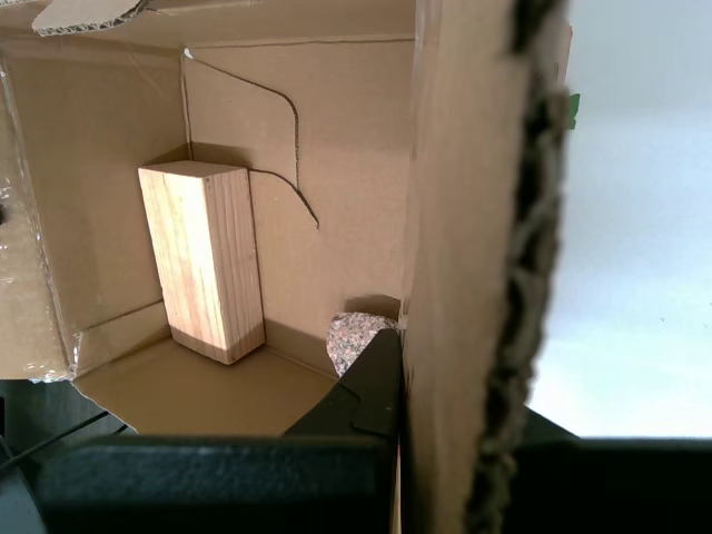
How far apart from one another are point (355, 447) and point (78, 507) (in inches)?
0.94

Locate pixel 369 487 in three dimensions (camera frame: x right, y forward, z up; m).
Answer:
(0.000, 0.036, -0.018)

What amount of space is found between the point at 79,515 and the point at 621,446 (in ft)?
0.148

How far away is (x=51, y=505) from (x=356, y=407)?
39 millimetres

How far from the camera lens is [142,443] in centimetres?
3.5

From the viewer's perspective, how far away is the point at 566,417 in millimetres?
243

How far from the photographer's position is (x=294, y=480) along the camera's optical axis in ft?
0.117

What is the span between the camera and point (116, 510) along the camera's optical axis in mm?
37

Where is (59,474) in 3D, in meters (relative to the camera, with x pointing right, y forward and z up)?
(-0.026, 0.036, -0.017)

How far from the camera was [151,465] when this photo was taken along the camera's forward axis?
3.5cm

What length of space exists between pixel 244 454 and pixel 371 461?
1.0cm

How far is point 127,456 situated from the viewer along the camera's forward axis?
0.035 metres

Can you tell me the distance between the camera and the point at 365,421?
0.203 feet

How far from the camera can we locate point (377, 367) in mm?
82

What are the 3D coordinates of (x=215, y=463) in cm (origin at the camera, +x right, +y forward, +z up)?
(-1.2, 3.5, -1.6)

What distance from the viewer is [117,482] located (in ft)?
0.117
